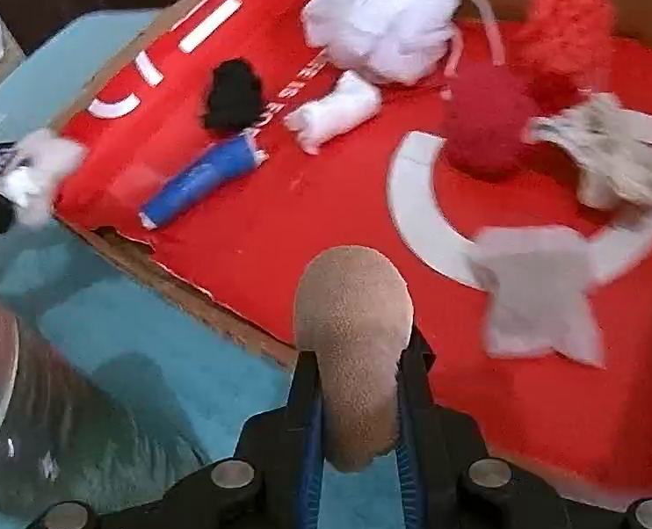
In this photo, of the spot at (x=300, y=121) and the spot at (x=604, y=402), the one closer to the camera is the spot at (x=604, y=402).
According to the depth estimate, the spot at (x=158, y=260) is 266 millimetres from the camera.
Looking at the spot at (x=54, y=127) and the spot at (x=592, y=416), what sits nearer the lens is the spot at (x=592, y=416).
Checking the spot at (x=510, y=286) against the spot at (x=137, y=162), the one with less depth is the spot at (x=510, y=286).
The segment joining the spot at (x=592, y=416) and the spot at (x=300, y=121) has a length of 201 millimetres.
